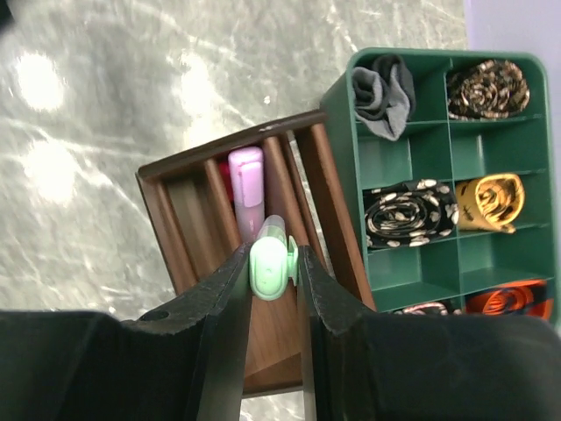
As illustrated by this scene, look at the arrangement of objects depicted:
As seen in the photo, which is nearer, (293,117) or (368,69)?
(293,117)

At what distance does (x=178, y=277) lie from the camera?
12.67 inches

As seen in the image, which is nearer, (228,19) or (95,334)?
(95,334)

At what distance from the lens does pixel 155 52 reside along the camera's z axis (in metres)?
0.330

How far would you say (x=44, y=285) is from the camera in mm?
305

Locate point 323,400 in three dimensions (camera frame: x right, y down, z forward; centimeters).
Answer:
(0.7, 3.7, 6.6)

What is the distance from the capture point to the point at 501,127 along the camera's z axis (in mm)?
408

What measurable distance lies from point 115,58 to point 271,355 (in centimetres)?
30.1

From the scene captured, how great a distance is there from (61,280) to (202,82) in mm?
227

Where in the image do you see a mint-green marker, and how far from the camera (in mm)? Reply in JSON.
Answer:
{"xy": [269, 267], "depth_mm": 135}

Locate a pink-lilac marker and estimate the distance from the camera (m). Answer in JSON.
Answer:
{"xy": [246, 186], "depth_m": 0.240}

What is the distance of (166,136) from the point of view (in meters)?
0.334

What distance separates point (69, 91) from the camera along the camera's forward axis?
310mm

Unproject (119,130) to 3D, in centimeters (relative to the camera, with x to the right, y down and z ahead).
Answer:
(-15.7, -7.4, 32.2)

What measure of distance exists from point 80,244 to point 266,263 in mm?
255

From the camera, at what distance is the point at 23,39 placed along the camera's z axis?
11.78 inches

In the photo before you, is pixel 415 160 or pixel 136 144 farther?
pixel 415 160

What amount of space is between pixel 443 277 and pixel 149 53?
0.381m

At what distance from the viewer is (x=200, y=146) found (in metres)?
0.233
